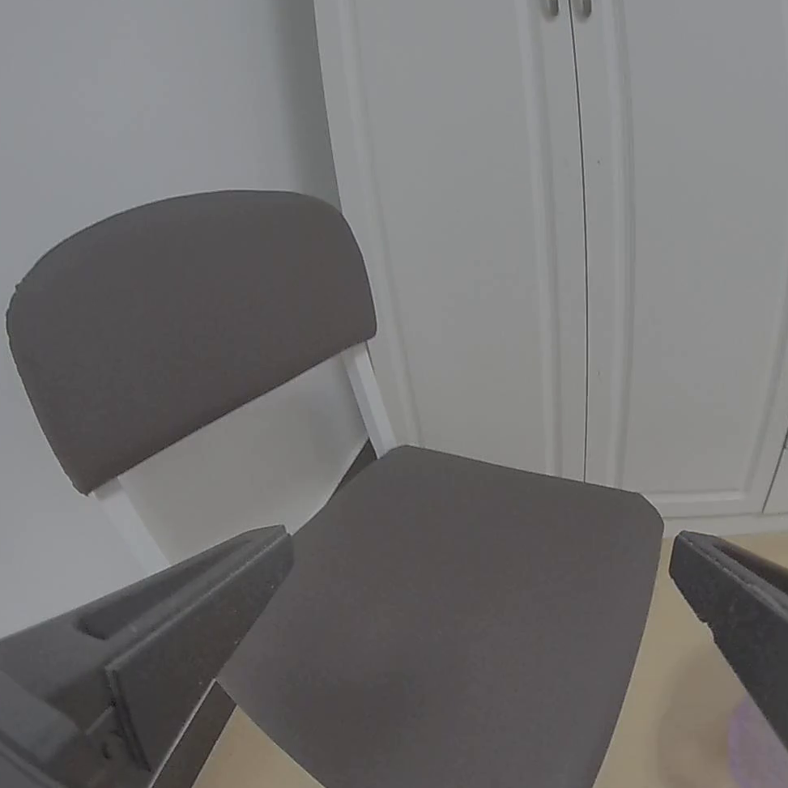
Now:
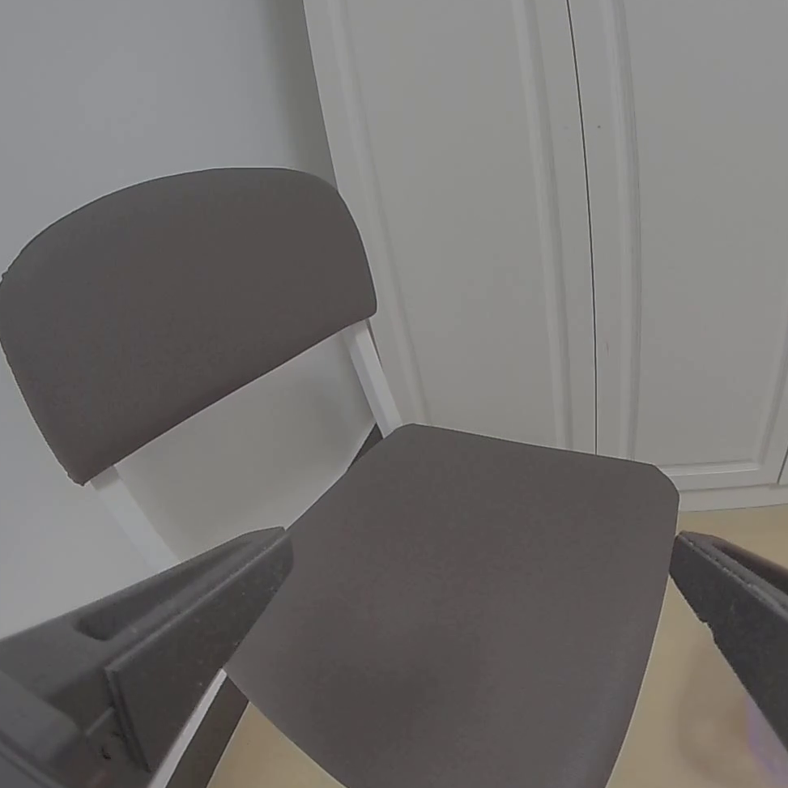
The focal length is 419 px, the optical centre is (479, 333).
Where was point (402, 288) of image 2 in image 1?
[401, 310]
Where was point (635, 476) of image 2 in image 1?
[621, 503]
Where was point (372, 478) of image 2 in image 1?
[366, 497]
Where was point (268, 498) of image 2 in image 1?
[259, 510]
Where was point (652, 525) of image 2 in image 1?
[636, 550]
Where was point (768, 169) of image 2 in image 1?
[761, 208]
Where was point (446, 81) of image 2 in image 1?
[453, 111]
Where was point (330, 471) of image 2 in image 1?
[321, 486]
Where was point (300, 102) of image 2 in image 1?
[307, 120]
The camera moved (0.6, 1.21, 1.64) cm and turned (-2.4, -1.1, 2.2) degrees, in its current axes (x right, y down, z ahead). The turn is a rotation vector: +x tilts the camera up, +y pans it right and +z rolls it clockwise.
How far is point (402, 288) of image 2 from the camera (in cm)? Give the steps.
Same point in image 1: (401, 310)
Lens distortion: small
Corrected for the turn = (401, 310) rotated by (2.4, 1.1, -2.2) degrees = (408, 295)
Shift in y = 295 - 288 = 7 px, too small to triangulate
Estimated depth ≈ 71.3 cm
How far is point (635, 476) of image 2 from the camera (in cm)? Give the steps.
Same point in image 1: (621, 503)
Lens distortion: too large to triangulate
Estimated depth ≈ 41.8 cm
